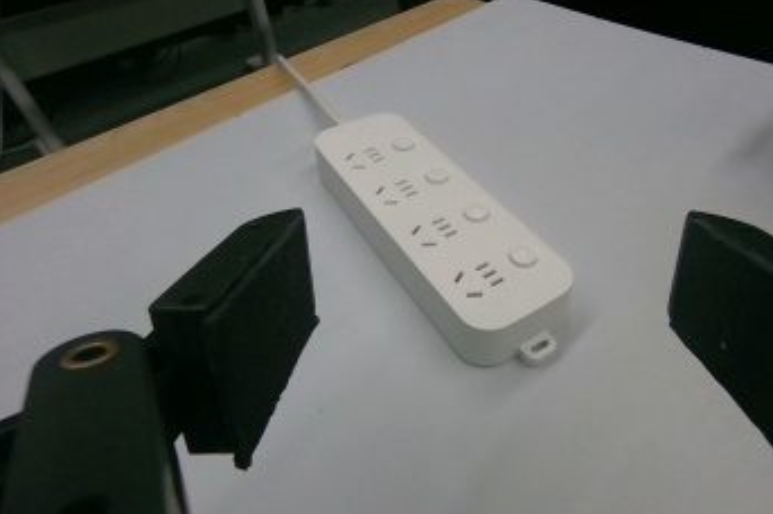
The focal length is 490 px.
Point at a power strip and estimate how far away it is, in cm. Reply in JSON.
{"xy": [485, 278], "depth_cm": 25.0}
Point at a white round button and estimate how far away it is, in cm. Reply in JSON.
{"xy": [476, 210], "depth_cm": 28.3}
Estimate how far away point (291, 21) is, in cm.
233.9
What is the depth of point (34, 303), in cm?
27.7
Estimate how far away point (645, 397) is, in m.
0.24
